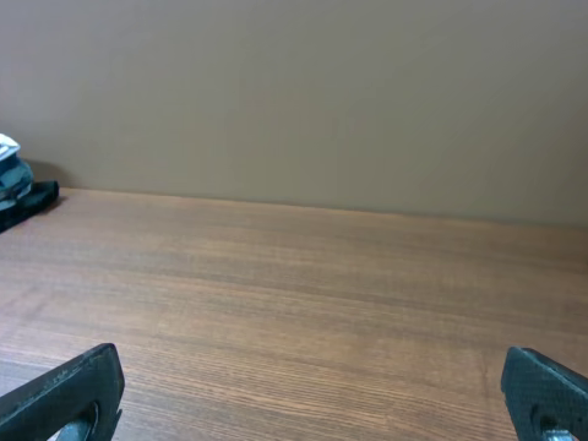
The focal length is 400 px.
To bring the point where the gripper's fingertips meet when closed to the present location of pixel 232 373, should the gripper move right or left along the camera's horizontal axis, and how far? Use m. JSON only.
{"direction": "left", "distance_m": 0.058}

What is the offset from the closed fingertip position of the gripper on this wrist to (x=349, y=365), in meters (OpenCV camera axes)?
(0.043, 0.091, 0.247)

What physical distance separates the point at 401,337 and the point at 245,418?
159 mm

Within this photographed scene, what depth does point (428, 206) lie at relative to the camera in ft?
1.988

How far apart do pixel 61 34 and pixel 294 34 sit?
371 mm

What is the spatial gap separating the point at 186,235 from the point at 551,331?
459 millimetres

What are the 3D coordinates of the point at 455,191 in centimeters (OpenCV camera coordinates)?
(24.4, -4.3, 58.4)

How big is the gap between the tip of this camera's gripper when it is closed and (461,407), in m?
0.262

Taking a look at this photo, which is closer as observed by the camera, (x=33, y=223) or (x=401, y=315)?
(x=401, y=315)

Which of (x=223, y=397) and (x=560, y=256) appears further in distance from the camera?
(x=560, y=256)

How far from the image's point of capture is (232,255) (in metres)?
0.520

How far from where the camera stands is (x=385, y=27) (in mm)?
509

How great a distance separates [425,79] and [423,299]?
0.298m

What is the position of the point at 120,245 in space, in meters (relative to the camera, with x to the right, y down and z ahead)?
(-0.233, 0.034, 0.554)

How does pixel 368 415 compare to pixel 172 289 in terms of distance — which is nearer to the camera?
pixel 368 415

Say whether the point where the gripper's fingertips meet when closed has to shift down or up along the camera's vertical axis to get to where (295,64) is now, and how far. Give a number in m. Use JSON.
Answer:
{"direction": "up", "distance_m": 0.255}

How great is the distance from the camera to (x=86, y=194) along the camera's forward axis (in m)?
0.729

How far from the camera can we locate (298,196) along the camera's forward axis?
0.656 m

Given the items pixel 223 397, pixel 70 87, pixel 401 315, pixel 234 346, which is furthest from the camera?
pixel 70 87

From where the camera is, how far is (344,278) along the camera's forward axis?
1.521 feet

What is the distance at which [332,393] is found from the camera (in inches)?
12.45

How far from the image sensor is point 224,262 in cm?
50.5

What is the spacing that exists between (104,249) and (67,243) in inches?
2.39

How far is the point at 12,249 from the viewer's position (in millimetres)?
554

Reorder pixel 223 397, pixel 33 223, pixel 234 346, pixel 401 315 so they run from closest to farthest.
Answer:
pixel 223 397, pixel 234 346, pixel 401 315, pixel 33 223

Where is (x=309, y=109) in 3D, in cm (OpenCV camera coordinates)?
(2.4, -16.4, 58.6)

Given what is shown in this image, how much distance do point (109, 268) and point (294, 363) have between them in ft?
0.915
